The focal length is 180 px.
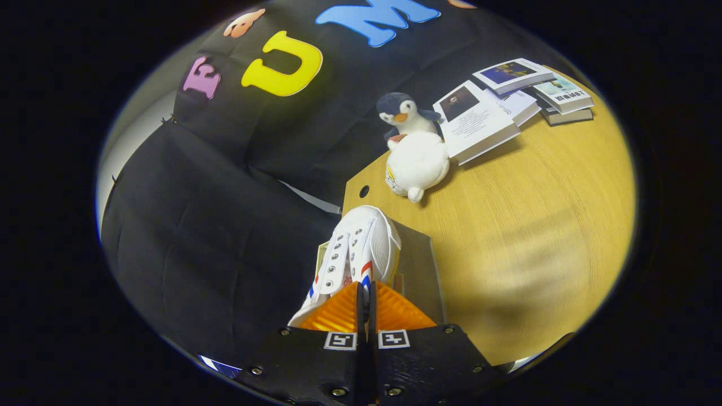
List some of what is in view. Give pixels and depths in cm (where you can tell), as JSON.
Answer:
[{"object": "grey flat-panelled storage box", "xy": [417, 270], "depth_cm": 28.7}, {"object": "open white book", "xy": [476, 121], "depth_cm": 30.3}, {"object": "navy-and-white penguin plush toy", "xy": [410, 125], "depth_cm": 43.3}, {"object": "light wood-grain bench", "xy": [536, 225]}]

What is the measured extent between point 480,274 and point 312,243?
0.871 m

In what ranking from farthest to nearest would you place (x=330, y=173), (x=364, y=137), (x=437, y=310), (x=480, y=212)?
1. (x=330, y=173)
2. (x=364, y=137)
3. (x=480, y=212)
4. (x=437, y=310)

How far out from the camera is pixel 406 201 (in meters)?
0.510

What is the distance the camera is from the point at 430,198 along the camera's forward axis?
44.4cm

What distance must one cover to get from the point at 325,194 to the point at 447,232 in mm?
876

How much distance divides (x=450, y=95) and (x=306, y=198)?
0.983 m

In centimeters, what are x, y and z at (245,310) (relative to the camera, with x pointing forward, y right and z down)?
(59.8, -56.0, 53.7)

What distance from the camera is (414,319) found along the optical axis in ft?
0.286

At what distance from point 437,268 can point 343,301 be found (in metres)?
0.294

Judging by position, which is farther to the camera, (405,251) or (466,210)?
(466,210)

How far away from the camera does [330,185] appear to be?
103.8 cm

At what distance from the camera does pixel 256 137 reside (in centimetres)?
74.5

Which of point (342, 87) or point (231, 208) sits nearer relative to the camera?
point (342, 87)

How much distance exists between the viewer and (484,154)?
1.138 feet

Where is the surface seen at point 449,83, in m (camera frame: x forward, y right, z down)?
(0.464, 0.301, -0.526)

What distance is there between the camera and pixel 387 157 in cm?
71.0

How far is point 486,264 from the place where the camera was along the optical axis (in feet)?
0.875
